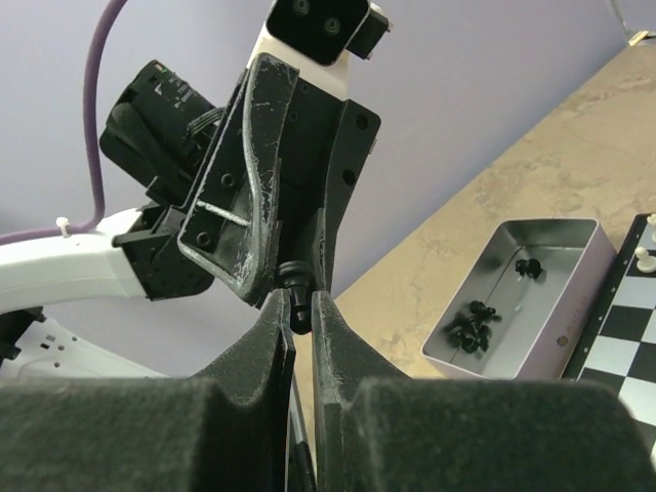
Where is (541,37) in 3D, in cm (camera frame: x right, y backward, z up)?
(32.3, -68.9, 31.6)

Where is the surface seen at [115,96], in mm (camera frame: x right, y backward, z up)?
(-292, -596, 204)

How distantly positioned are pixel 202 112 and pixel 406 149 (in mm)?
482

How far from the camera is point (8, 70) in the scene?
1.838 ft

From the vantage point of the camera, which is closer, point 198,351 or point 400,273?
point 400,273

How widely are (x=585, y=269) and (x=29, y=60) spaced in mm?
695

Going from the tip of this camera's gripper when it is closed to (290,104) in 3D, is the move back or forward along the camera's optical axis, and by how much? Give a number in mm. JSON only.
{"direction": "forward", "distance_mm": 63}

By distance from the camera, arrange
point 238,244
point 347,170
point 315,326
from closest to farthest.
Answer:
point 315,326 < point 238,244 < point 347,170

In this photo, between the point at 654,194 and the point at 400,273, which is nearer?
the point at 654,194

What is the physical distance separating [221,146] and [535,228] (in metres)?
0.410

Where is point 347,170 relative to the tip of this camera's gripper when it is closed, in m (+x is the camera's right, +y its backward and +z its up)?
(0.018, -0.060, 0.053)

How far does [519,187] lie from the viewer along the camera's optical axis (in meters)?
0.628

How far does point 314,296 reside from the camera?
133 mm

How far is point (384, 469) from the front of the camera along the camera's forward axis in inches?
1.18

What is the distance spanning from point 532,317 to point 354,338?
420mm

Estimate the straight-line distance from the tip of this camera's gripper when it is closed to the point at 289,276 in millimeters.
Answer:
10

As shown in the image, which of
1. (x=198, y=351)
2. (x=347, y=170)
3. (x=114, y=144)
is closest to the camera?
(x=347, y=170)

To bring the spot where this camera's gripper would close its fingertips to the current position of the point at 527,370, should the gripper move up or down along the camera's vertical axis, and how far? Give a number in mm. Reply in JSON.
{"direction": "down", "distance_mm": 87}

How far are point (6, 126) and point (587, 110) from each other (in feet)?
2.649

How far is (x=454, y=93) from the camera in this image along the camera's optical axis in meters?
0.693

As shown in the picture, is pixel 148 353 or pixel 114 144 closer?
pixel 114 144

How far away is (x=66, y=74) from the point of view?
0.576 m

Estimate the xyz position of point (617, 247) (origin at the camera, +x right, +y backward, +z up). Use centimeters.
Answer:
(28.9, -45.5, -0.2)

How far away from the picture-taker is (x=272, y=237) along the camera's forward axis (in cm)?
15.9

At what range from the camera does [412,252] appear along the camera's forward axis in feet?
2.275

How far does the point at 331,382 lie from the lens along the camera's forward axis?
0.074m

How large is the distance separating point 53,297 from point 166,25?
40.4 centimetres
